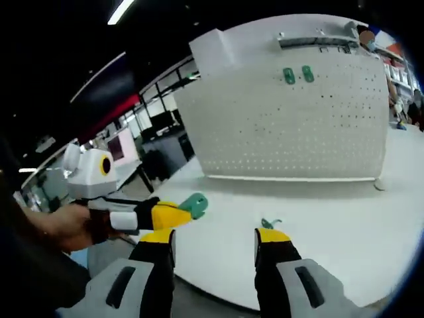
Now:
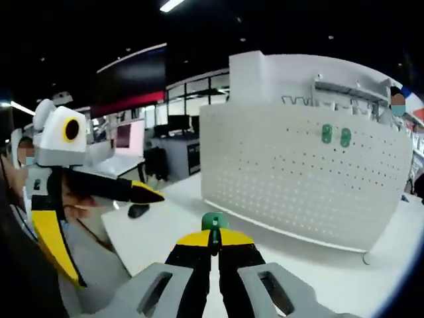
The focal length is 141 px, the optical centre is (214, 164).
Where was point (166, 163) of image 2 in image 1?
[164, 162]
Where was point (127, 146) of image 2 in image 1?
[122, 156]
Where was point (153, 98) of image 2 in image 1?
[129, 104]
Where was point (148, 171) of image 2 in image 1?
[150, 175]
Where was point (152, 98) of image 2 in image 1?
[128, 105]
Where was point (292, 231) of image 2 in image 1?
[294, 176]
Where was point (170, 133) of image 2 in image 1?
[158, 133]
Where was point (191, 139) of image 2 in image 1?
[179, 131]
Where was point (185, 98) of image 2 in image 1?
[161, 96]
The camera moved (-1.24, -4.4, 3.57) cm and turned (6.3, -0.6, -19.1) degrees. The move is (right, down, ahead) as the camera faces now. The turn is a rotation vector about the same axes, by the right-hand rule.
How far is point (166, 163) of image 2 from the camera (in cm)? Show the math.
Same point in image 1: (164, 162)
Lens distortion: small
Corrected for the turn = (164, 162) rotated by (-6.3, 0.6, 19.1) degrees = (167, 161)
Parallax in y = 161 - 163 = -2 px, too small to triangulate
Estimated depth: about 274.3 cm
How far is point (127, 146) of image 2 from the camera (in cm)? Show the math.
Same point in image 1: (122, 156)
Lens distortion: too large to triangulate
Estimated depth: about 76.3 cm
